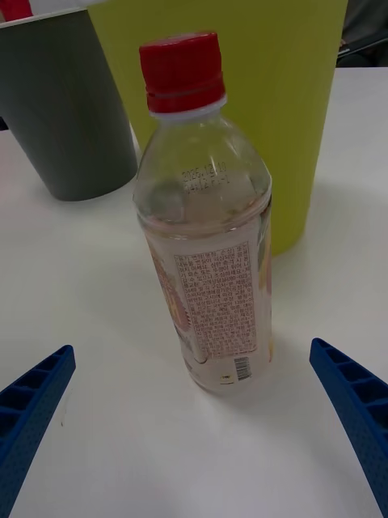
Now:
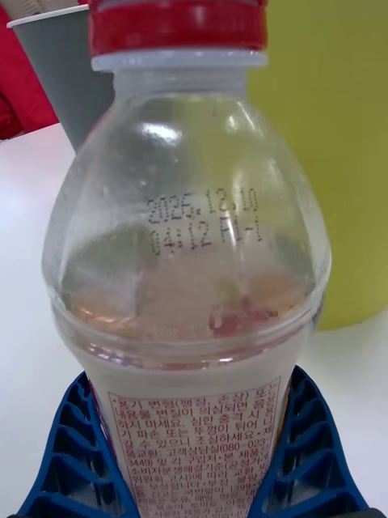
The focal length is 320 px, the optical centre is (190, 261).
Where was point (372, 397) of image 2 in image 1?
[291, 300]
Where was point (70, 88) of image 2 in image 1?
[18, 93]
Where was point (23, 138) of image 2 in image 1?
out of view
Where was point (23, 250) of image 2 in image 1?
out of view
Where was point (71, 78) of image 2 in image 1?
[18, 84]
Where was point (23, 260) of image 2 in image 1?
out of view
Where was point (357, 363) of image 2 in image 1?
[280, 280]
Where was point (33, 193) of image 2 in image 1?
out of view
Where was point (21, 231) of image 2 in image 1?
out of view
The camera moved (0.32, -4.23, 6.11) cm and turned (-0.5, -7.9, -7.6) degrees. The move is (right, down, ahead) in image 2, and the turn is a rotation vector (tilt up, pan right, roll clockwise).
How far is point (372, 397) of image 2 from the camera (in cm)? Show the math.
Same point in image 1: (291, 300)
Lens distortion: small
Without the rotation = (291, 300) rotated by (0.5, 7.9, 7.6) degrees = (335, 316)
Parallax in y = 316 - 397 = -81 px
Pixels from centre = 316 - 261 = 55 px
Depth = (focal length × move down - pixels from centre × move ahead) / parallax = (320 × (-4.23) - 55 × 6.11) / (-81) = (-1353.6 - 336.05) / (-81) = -1689.65 / (-81) = 20.9 cm
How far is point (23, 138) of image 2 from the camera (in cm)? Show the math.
Same point in image 1: out of view, so can't triangulate
Depth by eye ≈ 87.3 cm
